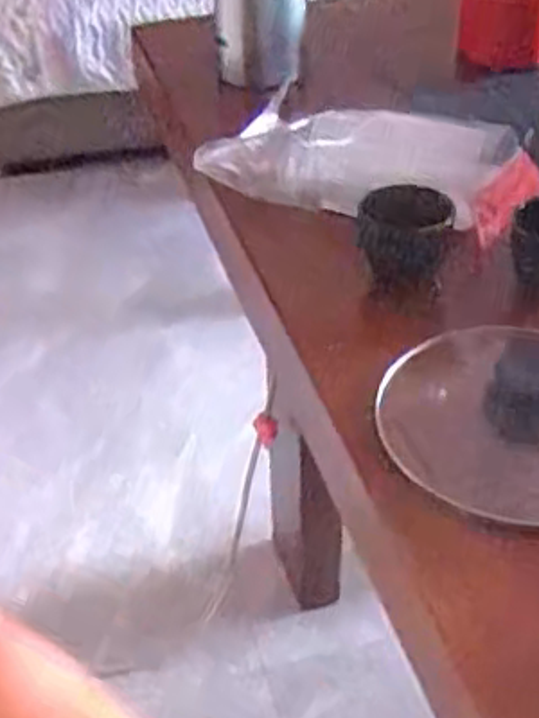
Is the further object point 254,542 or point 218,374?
point 218,374

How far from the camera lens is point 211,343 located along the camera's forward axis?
177.1 centimetres

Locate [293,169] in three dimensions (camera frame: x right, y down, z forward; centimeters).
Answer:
(1.8, -14.1, 74.0)

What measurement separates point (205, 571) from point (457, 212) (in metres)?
0.85

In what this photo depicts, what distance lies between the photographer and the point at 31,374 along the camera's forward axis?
1.82 metres

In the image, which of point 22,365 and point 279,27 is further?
point 22,365

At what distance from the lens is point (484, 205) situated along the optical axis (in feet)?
2.25

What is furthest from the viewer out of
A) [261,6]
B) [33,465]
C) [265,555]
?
[33,465]

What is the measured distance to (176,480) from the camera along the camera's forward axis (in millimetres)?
1554

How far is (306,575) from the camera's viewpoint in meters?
1.30

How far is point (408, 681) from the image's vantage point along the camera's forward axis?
3.917ft

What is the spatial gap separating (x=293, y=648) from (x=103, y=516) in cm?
39.2

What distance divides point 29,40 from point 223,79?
4.219 ft

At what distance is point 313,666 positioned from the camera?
49.58 inches

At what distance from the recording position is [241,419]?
1578 millimetres

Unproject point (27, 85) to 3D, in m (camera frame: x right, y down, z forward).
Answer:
(-0.522, -0.591, 2.135)

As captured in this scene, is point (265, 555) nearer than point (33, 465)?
Yes

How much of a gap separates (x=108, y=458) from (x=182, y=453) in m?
0.14

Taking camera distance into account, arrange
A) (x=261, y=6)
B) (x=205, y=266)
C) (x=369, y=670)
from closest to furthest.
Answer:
1. (x=261, y=6)
2. (x=369, y=670)
3. (x=205, y=266)

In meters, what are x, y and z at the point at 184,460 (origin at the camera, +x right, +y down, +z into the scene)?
(-0.134, 0.158, 1.570)

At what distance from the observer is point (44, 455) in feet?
5.16

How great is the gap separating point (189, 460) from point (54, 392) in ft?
1.14

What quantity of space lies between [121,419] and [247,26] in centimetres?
92.3
